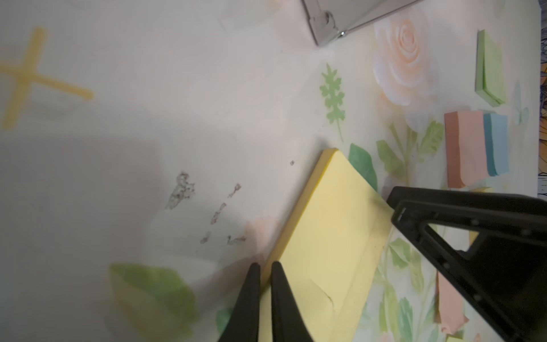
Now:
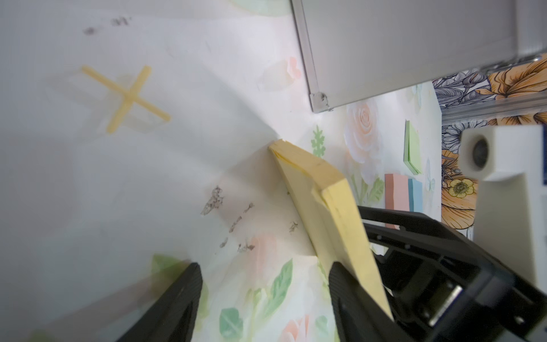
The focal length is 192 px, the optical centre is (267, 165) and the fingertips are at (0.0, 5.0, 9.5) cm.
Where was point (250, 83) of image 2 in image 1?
[208, 22]
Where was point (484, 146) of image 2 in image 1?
out of view
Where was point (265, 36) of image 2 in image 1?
out of view
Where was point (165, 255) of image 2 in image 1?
[126, 263]
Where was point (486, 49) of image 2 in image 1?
out of view
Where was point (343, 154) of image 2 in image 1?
[373, 97]
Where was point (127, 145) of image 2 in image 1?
[40, 139]
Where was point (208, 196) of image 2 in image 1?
[171, 185]
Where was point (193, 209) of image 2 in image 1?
[154, 203]
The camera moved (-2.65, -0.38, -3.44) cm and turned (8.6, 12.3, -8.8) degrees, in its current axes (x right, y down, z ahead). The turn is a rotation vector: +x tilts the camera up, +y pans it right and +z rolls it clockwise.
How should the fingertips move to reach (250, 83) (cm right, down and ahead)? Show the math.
In image 1: (208, 22)
Lens distortion: small
With the camera's turn undone = (208, 22) rotated by (-8.6, -12.3, 8.8) degrees = (189, 44)
Disparity in x = 189 - 250 = -61 px
Pixels from centre = 189 - 267 = -78 px
Depth = (focal length * move right - pixels from centre * move ahead) / disparity = (192 * (-2.65) - (-78) * (-3.44)) / (-61) = (-508.8 - 268.32) / (-61) = -777.12 / (-61) = 12.7 cm
Right of the camera ≈ -1.1 cm
Down from the camera ≈ -5.1 cm
From the fingertips = (right, down, depth) - fingertips = (-1.1, -5.1, 12.7) - (0.0, 5.0, 9.5) = (-1.1, -10.1, 3.2) cm
If I closed now, would that point be between the fingertips? no
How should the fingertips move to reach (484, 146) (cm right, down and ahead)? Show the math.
In image 1: out of view, so can't triangulate
Depth ≈ 13.3 cm
Right of the camera = (x - centre x) * depth / focal length = (484 - 267) * 13.3 / 192 = 15.0 cm
Down from the camera = (y - centre y) * depth / focal length = (146 - 165) * 13.3 / 192 = -1.3 cm
From the fingertips = (right, down, depth) - fingertips = (15.0, -1.3, 13.3) - (0.0, 5.0, 9.5) = (15.0, -6.3, 3.8) cm
If I closed now, would that point be between the fingertips? no
